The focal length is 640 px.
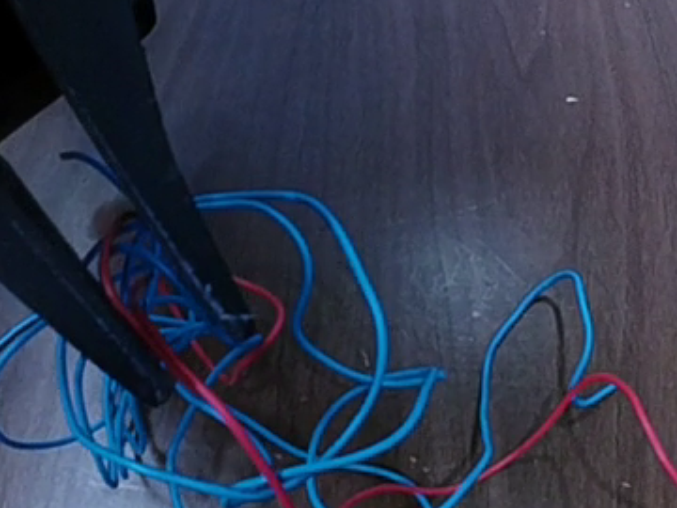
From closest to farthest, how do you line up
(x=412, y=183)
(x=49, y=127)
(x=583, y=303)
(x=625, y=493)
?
(x=625, y=493) < (x=583, y=303) < (x=412, y=183) < (x=49, y=127)

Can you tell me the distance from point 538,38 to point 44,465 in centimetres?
24.7

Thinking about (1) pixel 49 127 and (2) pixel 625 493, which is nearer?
(2) pixel 625 493

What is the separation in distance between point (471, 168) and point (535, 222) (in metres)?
0.03

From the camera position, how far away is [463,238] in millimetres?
207

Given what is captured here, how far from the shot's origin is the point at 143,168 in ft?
0.32

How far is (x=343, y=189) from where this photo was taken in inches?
8.69

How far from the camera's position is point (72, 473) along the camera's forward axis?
0.18m

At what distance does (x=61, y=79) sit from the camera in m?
0.09

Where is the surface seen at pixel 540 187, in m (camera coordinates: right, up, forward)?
(0.070, 0.023, 0.214)

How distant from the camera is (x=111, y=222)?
22.4 cm

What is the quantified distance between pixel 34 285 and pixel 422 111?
17.3cm

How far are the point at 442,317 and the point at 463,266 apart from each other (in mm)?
19

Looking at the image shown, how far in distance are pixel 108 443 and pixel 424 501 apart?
95 millimetres

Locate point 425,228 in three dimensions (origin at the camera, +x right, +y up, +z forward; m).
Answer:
(0.029, 0.008, 0.210)

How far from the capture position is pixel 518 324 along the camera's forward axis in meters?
0.19

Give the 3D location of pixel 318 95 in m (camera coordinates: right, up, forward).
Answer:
(-0.007, 0.062, 0.244)

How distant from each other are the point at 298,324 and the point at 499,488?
0.258 feet

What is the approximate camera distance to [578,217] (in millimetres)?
206

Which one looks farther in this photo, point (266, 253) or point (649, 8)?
point (649, 8)

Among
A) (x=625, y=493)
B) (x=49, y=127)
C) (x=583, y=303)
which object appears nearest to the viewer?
(x=625, y=493)

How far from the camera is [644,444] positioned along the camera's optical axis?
16.8 cm

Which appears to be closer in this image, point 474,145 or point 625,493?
point 625,493
